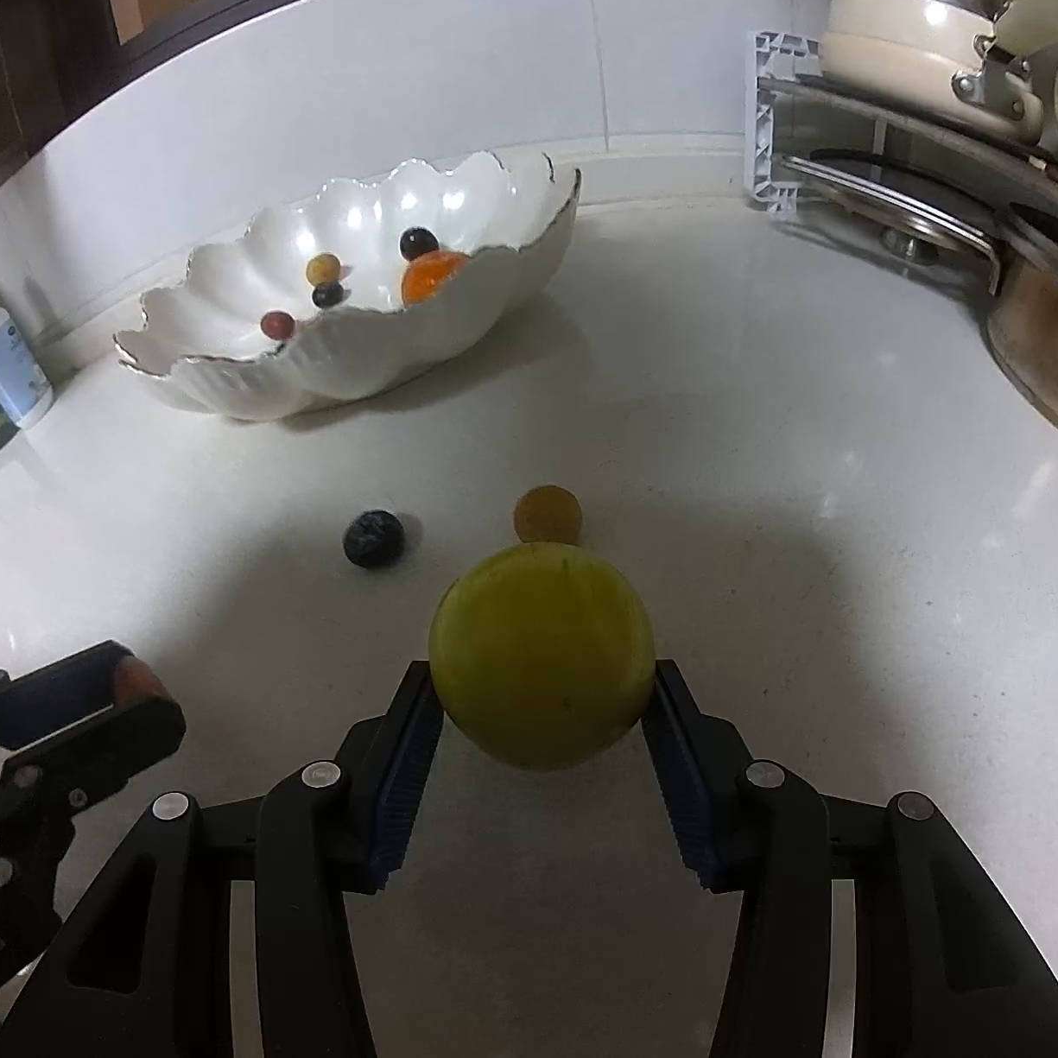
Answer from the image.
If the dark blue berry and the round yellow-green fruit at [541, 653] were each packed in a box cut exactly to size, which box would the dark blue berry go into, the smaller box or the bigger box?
The smaller box
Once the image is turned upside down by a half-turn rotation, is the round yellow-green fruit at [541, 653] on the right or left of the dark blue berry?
Left
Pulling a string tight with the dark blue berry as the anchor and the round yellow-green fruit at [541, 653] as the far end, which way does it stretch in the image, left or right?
Right
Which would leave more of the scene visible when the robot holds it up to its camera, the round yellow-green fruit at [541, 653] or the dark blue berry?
The dark blue berry
